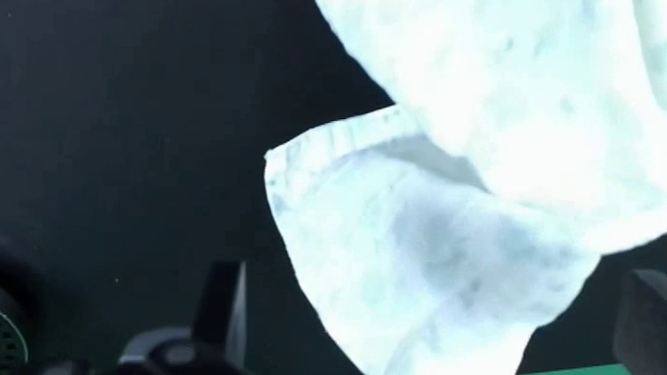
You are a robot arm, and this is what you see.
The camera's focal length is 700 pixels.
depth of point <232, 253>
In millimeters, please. 405 millimeters.
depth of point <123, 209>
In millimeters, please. 377 millimeters.
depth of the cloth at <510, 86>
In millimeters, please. 199 millimeters.
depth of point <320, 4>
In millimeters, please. 287 millimeters.
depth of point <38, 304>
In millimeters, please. 408 millimeters.
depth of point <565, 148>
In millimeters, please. 187 millimeters.
